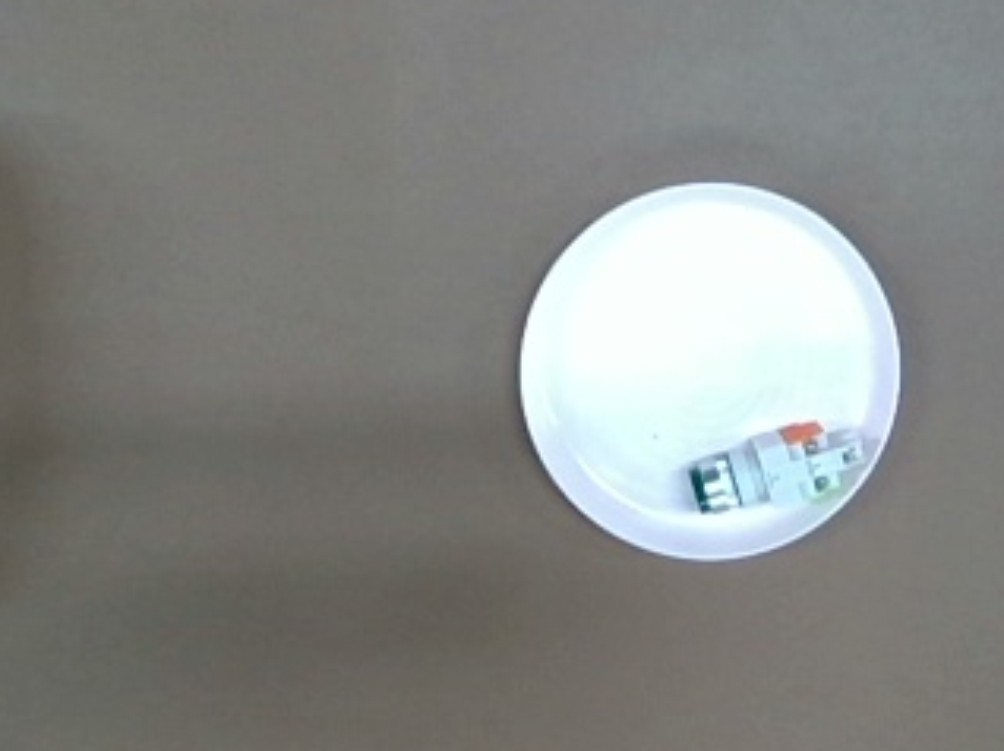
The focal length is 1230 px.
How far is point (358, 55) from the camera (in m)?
0.601
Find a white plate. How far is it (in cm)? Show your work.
Pixel: (705, 317)
Opposite edges: (522, 372), (898, 372)
Apparent size = 898 - 522 = 376 px
True size ~ 18.5 cm
Distance from the camera = focal length * true size / apparent size = 1230 * 18.5 / 376 = 60.5 cm
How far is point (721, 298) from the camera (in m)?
0.605
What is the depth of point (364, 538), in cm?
62.8
